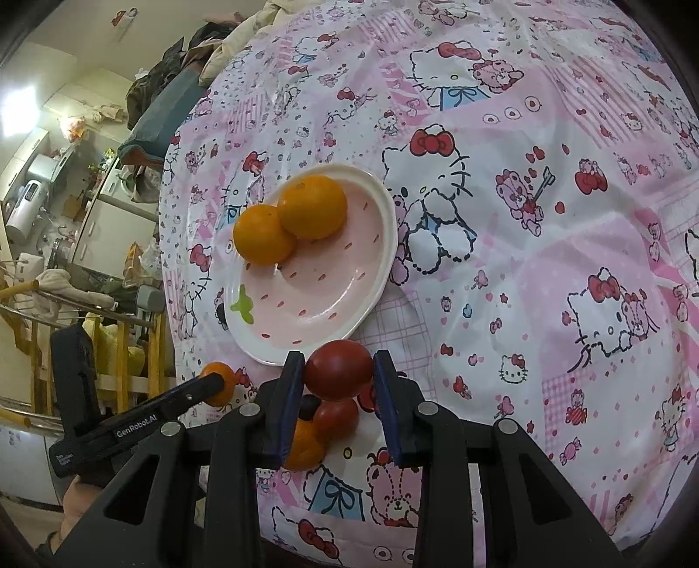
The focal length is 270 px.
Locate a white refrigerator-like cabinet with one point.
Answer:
(109, 218)

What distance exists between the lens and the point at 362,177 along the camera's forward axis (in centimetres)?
22.3

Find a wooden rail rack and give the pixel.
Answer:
(39, 341)

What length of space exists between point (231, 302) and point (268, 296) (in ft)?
0.137

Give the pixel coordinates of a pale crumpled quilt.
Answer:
(245,39)

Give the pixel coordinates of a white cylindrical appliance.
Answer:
(24, 205)

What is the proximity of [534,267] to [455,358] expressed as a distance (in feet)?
0.264

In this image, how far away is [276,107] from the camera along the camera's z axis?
1.260 ft

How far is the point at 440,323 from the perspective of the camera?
16.9 cm

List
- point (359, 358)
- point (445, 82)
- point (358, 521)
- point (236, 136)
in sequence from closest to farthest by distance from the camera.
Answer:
point (359, 358) → point (358, 521) → point (445, 82) → point (236, 136)

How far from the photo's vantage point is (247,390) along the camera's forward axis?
10.14 inches

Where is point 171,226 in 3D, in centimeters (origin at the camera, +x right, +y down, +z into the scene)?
(-33.1, -12.8, 44.9)

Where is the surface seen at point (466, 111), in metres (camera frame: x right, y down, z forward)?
(0.112, -0.159, 0.180)

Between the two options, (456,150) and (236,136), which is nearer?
(456,150)

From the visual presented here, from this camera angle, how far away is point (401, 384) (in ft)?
0.296

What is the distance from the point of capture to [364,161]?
0.246 meters

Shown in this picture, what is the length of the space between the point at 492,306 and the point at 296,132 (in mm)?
311

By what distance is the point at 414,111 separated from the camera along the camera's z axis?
0.216 metres

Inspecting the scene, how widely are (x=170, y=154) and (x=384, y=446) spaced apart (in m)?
0.613

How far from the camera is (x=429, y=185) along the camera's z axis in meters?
0.192

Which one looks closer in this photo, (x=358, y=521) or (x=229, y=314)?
(x=358, y=521)

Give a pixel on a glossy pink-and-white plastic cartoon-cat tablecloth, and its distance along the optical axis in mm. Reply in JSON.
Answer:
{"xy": [545, 227], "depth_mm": 145}
